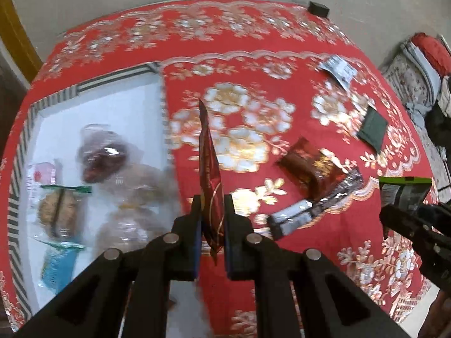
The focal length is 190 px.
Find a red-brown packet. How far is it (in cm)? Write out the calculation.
Position in the image: (211, 197)
Opposite edges: (199, 181), (221, 180)
Span in pixels = sqrt((221 - 199)^2 + (181 - 180)^2) = 22 px
Real span: about 1.2 cm
Distance = focal length * real span / span in pixels = 190 * 1.2 / 22 = 10.4 cm
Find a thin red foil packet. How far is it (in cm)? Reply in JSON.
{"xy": [307, 167], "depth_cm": 17.8}
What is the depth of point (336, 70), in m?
0.27
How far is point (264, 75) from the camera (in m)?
0.27
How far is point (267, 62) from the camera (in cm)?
28.7
